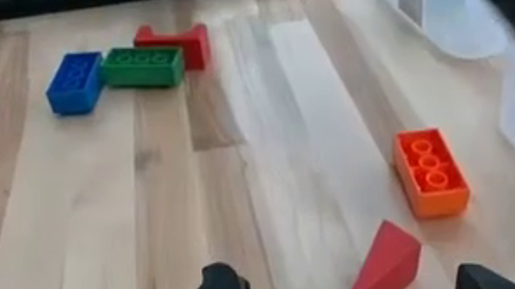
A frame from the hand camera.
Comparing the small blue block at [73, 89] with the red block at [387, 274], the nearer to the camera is the red block.
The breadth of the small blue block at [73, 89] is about 0.041 meters.
